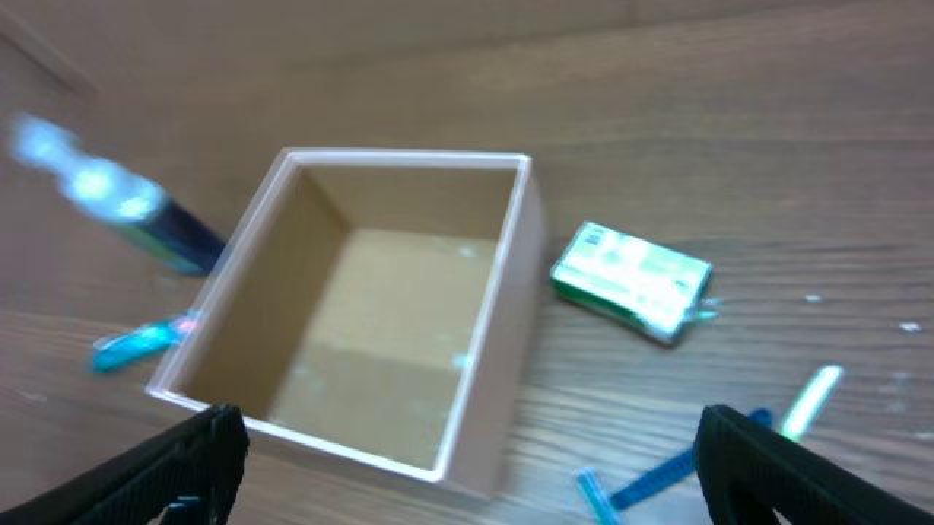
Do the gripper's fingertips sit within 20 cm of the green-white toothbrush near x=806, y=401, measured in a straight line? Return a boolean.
False

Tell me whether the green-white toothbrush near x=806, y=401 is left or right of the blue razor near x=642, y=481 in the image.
Right

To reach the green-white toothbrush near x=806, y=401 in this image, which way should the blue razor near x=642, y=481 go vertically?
Up

